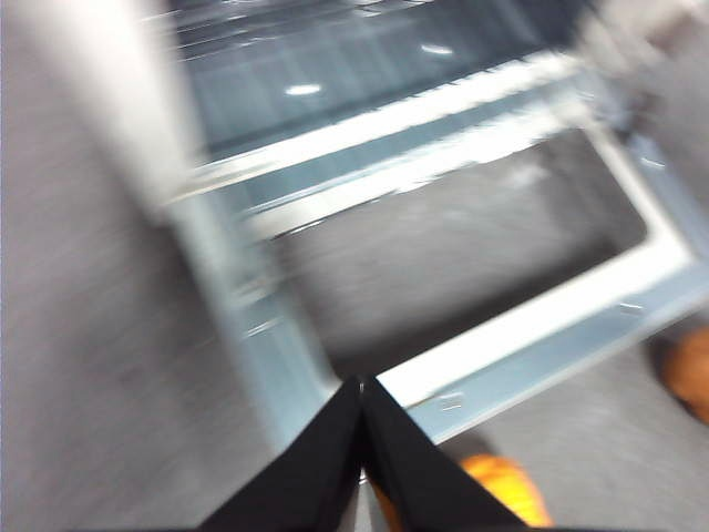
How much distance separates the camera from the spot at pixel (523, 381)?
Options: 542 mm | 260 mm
260 mm
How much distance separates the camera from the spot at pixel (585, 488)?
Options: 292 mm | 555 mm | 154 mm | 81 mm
292 mm
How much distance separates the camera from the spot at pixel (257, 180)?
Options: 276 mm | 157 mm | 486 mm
276 mm
